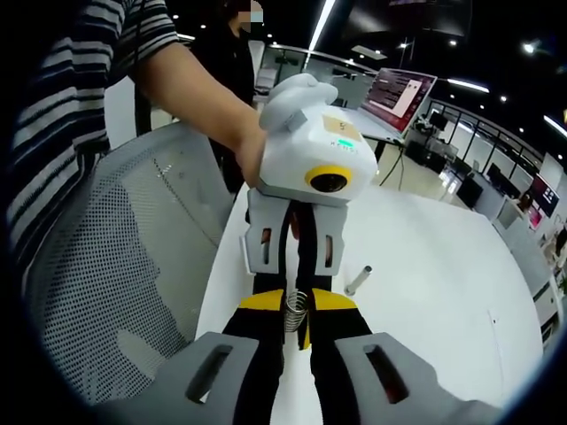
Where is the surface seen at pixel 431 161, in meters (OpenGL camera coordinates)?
(3.832, 1.345, -3.962)

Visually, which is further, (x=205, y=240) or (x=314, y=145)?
(x=205, y=240)

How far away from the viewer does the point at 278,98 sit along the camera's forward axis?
0.299ft

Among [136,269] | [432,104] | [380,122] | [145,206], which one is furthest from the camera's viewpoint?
[432,104]

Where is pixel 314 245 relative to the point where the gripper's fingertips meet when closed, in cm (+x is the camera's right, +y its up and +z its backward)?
(1.5, 3.4, -2.2)

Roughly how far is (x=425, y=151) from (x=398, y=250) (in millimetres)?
5285

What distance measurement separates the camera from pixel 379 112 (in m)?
0.562

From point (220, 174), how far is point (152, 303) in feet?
0.807

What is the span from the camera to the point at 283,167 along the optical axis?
105 mm

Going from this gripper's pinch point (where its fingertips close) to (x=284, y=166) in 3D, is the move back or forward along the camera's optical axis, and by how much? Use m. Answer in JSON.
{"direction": "back", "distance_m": 0.022}

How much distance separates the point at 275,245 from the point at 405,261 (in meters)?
0.297

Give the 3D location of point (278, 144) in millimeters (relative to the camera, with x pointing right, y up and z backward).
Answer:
(-7, 39, -105)

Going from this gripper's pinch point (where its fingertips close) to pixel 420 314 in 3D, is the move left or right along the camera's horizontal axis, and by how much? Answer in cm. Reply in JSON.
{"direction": "right", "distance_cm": 20.4}

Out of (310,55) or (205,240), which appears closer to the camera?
(205,240)

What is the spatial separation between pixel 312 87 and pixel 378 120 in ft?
1.995

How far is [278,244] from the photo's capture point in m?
0.136

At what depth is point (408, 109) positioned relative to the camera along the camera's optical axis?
1.401ft

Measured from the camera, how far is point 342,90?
14.902 feet

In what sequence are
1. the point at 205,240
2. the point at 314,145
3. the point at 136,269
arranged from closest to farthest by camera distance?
the point at 314,145 → the point at 136,269 → the point at 205,240

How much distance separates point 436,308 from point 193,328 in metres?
0.389

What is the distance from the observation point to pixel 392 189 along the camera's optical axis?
54.1 cm

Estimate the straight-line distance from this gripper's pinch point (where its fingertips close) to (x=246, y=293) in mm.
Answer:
117

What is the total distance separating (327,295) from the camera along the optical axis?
0.326ft

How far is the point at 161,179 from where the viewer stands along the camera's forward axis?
7.84 inches

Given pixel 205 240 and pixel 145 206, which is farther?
pixel 205 240

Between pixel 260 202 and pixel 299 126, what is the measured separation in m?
0.064

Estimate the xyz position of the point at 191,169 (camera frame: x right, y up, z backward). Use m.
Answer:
(-0.150, 0.063, -0.253)
